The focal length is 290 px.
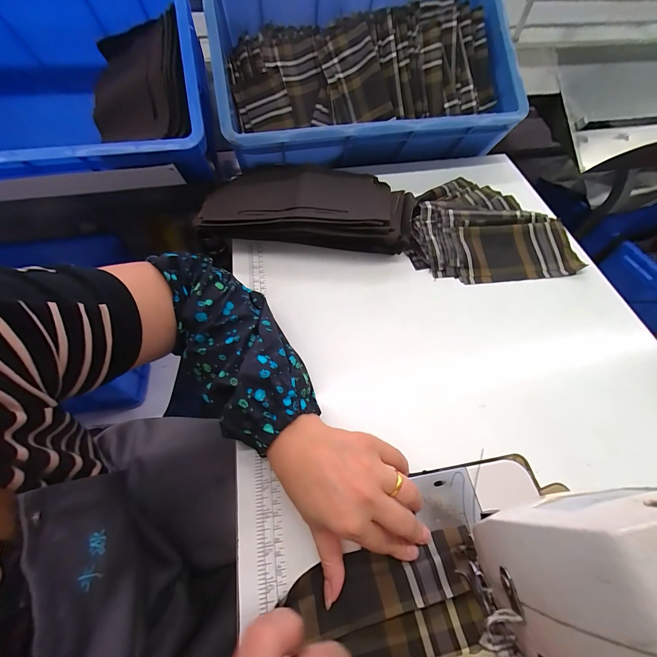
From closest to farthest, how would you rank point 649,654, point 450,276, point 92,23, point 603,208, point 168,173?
point 649,654 → point 450,276 → point 168,173 → point 92,23 → point 603,208

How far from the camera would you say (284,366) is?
27.8 centimetres

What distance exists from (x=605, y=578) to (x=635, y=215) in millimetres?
1299

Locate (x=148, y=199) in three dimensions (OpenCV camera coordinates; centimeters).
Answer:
(-34.4, -24.5, 55.4)

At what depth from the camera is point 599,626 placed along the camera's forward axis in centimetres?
9.5

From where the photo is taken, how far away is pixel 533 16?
72.4 cm

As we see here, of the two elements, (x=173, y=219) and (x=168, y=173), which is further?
(x=173, y=219)

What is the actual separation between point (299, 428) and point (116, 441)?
335mm

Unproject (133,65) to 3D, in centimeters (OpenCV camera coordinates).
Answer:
(-34.9, -47.2, 52.1)

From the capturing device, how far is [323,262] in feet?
1.419

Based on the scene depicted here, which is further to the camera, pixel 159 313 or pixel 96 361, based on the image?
pixel 159 313

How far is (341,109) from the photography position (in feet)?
1.823

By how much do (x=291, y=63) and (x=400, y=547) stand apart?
73.4cm

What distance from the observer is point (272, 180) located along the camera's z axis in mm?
469

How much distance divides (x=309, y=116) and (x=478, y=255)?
1.311 ft

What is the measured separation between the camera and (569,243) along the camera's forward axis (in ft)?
1.478

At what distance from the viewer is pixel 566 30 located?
0.759m

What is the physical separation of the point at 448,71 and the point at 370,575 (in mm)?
737

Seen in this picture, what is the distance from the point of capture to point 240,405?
0.248 meters

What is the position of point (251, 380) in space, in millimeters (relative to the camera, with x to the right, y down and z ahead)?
(-67, 45, 255)

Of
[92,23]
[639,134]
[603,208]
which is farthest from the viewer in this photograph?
[603,208]

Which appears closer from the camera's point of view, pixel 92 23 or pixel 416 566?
pixel 416 566

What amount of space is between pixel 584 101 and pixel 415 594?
1.166m
